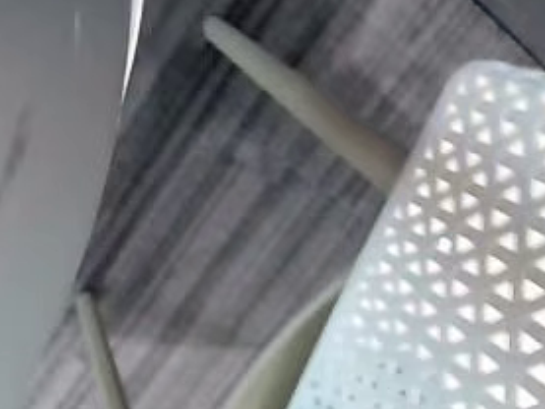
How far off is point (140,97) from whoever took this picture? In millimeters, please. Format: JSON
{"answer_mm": 706}
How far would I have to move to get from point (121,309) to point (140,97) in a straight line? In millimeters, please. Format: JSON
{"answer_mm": 297}
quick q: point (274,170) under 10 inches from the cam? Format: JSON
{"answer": false}
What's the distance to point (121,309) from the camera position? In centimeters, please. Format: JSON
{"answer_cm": 80.2}
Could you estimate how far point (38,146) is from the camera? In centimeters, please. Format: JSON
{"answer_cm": 11.0}
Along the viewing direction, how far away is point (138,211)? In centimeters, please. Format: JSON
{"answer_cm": 75.8}
